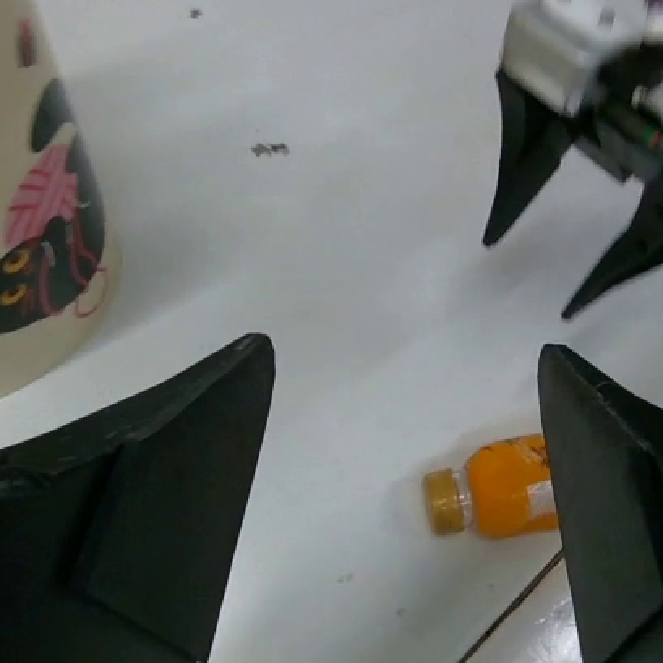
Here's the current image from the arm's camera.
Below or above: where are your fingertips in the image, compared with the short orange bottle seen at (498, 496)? above
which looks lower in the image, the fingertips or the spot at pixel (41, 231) the fingertips
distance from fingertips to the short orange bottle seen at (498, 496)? 10.9 in
